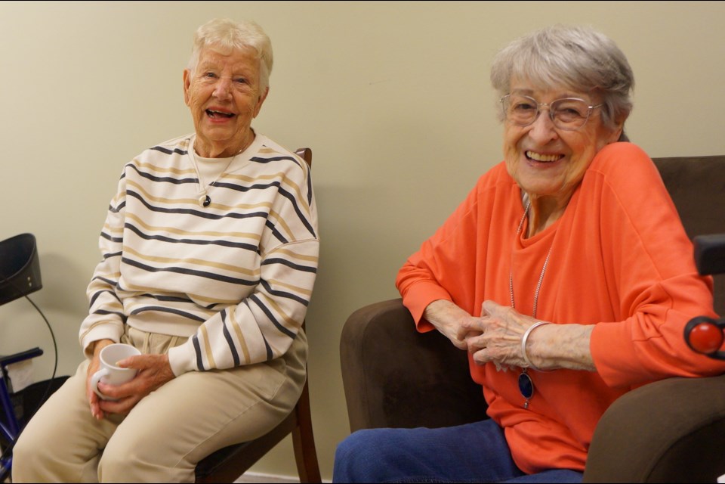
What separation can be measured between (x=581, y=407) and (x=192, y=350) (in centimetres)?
86

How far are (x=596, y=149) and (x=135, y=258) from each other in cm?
113

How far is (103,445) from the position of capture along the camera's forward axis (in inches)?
64.5

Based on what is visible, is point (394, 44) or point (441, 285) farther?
point (394, 44)

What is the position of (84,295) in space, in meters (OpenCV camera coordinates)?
(-0.97, 0.19, 2.45)

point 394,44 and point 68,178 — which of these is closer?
point 394,44

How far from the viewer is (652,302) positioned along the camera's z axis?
1.23m

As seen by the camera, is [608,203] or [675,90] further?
[675,90]

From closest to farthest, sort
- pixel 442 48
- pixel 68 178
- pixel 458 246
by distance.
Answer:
pixel 458 246 < pixel 442 48 < pixel 68 178

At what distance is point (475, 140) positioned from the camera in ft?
6.48

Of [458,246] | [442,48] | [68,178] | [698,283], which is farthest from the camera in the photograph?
[68,178]

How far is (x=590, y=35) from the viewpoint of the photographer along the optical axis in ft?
4.59

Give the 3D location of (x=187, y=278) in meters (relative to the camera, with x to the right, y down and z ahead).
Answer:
(-0.42, 0.09, 1.69)

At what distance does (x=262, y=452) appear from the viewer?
176cm

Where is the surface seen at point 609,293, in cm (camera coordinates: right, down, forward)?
(48, 10, 137)

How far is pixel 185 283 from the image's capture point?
169 centimetres

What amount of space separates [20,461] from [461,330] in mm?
1009

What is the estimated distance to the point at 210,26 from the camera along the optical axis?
1.78 m

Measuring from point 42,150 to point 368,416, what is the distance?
5.14ft

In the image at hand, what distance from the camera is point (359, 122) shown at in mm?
2076

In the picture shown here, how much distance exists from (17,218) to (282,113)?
3.47 ft

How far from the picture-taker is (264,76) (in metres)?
1.86

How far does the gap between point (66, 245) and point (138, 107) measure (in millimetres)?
557
